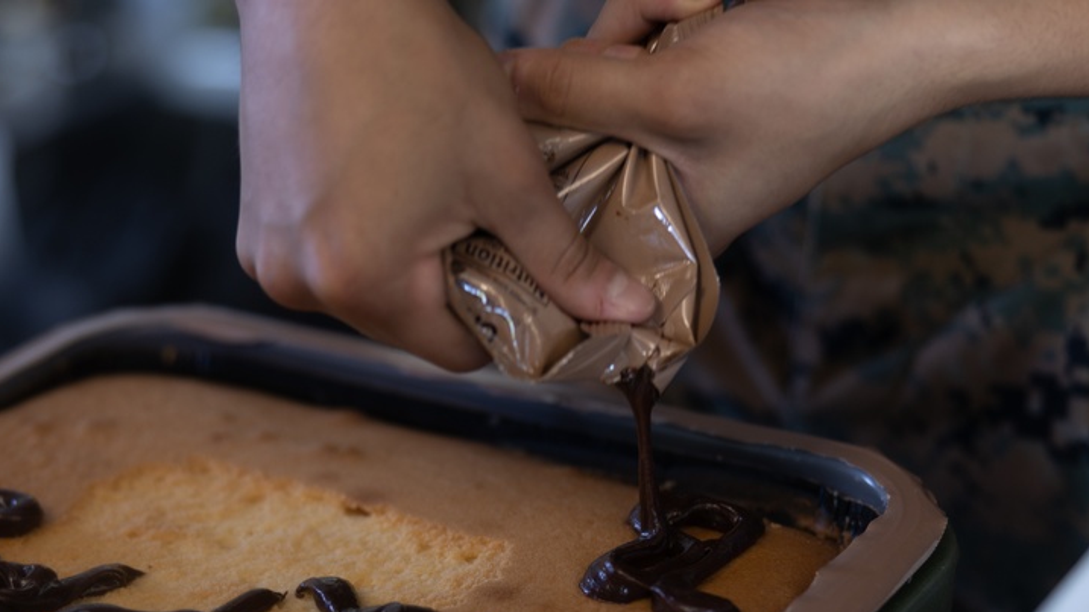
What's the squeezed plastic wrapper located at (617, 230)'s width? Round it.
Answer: 0.07m.
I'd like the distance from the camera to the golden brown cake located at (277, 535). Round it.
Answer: 0.72m.
